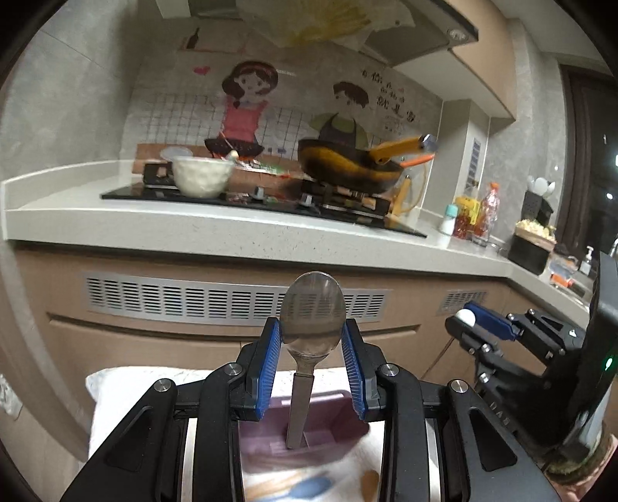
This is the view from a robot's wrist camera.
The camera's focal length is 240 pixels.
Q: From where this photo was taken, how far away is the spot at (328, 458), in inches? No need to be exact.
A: about 11 inches
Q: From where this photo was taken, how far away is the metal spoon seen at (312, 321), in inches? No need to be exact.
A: about 5 inches
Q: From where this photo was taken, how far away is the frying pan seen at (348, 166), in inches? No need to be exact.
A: about 20 inches
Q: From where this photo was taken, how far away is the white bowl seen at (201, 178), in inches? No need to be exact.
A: about 13 inches
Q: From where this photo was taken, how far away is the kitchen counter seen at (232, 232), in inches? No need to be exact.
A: about 12 inches
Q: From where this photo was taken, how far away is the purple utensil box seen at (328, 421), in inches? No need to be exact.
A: about 13 inches
